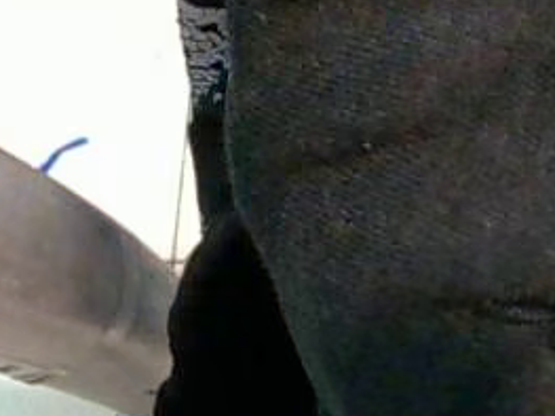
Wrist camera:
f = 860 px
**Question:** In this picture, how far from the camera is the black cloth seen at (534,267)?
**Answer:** 0.060 m

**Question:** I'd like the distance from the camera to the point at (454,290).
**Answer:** 0.063 m

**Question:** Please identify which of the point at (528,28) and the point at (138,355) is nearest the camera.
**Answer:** The point at (528,28)

